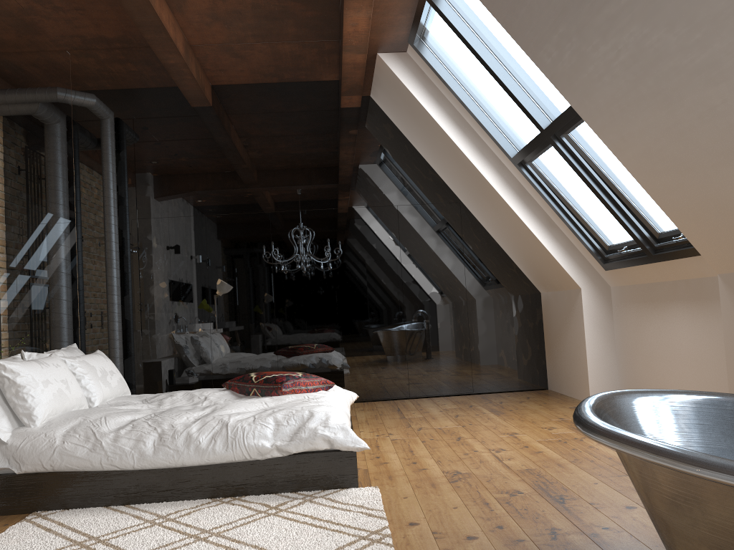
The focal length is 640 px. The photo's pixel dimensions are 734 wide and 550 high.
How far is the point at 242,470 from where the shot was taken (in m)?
3.25

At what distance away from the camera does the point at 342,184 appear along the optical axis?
662 cm

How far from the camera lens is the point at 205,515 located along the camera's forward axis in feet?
9.70

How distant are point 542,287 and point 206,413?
401cm

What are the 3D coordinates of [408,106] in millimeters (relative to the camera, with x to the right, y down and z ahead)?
(390, -1569, 5908)

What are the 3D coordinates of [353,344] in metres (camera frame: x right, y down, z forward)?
(-0.14, 0.72, 6.52)

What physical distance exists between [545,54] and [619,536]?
242cm

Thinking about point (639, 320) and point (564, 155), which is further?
point (639, 320)

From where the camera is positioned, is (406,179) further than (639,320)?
Yes

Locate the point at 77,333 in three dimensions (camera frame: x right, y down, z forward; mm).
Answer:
(-2492, 503, 5478)

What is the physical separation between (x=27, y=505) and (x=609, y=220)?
4.26 meters

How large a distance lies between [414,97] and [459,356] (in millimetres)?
2651

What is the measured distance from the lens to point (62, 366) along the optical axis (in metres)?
3.87

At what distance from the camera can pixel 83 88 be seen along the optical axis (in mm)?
6485

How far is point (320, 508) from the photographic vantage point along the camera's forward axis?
295 centimetres

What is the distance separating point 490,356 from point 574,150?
8.99 ft

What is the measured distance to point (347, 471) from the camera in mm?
3279

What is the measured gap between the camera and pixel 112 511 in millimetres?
3105

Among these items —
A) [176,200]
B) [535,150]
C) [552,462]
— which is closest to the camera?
[552,462]

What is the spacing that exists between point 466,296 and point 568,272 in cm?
130

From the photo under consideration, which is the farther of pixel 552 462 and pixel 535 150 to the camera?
pixel 535 150

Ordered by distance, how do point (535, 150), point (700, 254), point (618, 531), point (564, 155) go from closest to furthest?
point (618, 531) < point (700, 254) < point (564, 155) < point (535, 150)

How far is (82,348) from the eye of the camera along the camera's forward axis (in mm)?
6380
